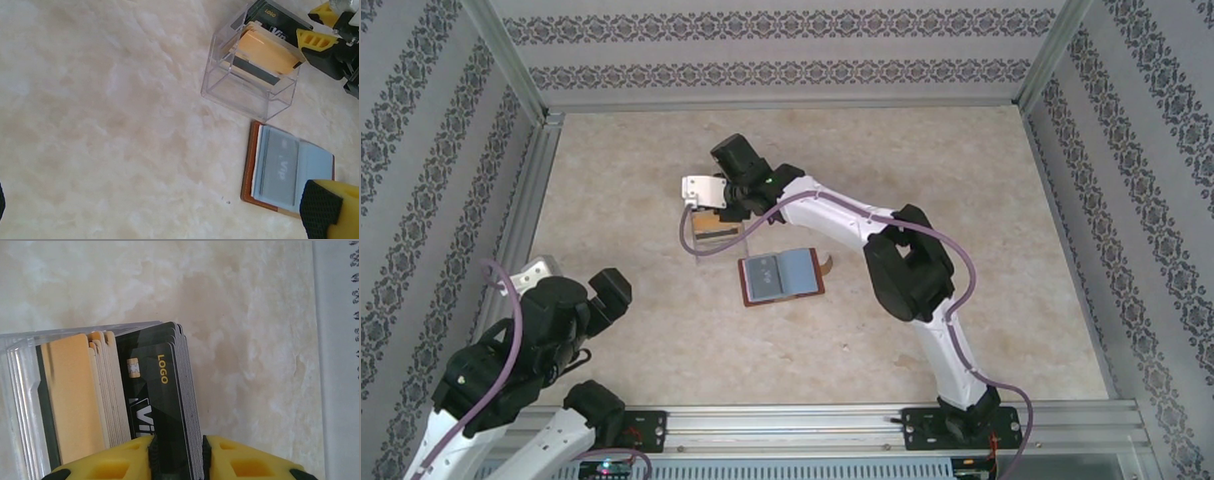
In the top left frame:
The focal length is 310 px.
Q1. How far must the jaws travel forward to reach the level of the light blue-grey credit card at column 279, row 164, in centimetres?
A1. roughly 23.7 cm

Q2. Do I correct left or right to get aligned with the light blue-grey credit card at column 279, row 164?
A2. right

